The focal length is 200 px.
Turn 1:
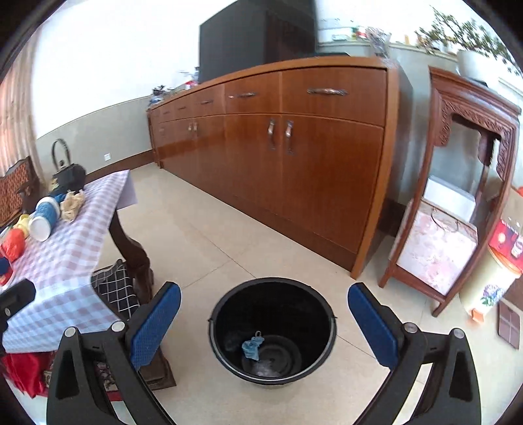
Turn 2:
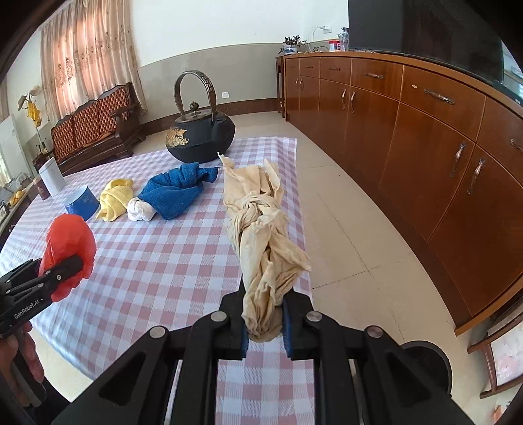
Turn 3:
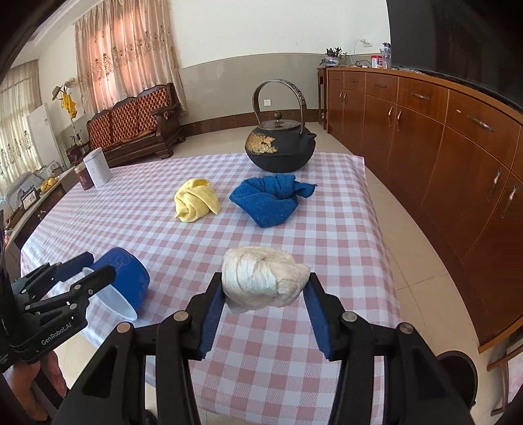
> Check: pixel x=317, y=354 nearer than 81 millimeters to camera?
No
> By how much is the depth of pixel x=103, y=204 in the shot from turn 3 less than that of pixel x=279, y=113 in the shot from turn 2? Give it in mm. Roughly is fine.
1860
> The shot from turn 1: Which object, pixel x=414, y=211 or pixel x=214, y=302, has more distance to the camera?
pixel x=214, y=302
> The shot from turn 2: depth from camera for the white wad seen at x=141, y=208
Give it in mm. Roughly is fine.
241
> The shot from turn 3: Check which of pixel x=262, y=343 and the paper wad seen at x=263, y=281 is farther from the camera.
pixel x=262, y=343
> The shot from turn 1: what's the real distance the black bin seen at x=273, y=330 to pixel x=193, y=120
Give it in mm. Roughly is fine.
1257
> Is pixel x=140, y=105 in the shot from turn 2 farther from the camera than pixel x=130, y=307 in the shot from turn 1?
Yes
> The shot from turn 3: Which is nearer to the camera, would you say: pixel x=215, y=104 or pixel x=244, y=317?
pixel x=244, y=317
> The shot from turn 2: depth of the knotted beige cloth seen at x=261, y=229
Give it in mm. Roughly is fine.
102
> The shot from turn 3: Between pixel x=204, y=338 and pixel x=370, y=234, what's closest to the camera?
pixel x=204, y=338
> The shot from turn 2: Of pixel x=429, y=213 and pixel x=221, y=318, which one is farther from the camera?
pixel x=429, y=213
